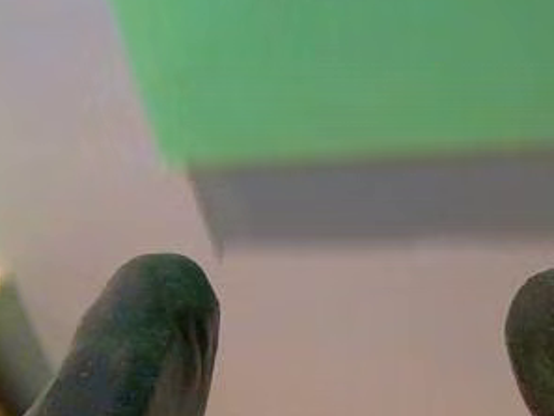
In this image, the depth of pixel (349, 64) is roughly 19.2 inches.
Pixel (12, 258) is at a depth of 30.7 inches.
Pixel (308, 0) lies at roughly 18.6 inches from the camera.
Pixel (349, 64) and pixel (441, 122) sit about 2.7 inches from each other.
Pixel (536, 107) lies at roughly 18.0 inches from the camera.
